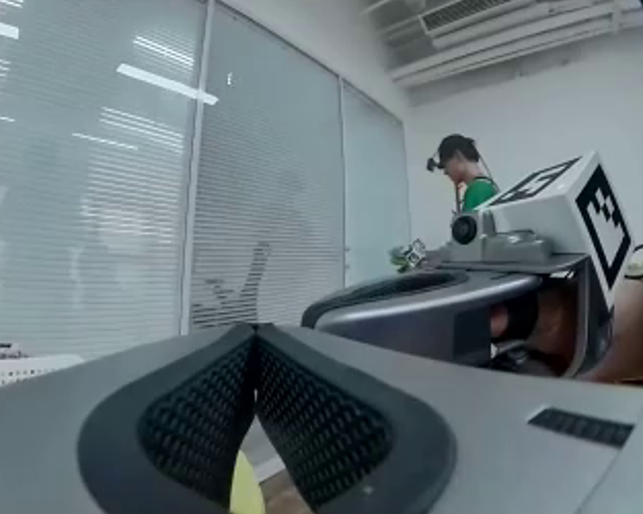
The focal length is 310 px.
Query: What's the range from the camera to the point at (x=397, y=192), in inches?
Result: 105.4 inches
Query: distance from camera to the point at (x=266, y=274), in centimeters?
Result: 151.1 centimeters
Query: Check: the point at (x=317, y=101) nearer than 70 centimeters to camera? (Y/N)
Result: N
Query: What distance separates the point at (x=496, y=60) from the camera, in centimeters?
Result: 226.1 centimeters
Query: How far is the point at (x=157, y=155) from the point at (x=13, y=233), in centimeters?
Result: 58.7 centimeters
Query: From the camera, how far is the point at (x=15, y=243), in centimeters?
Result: 67.4 centimeters
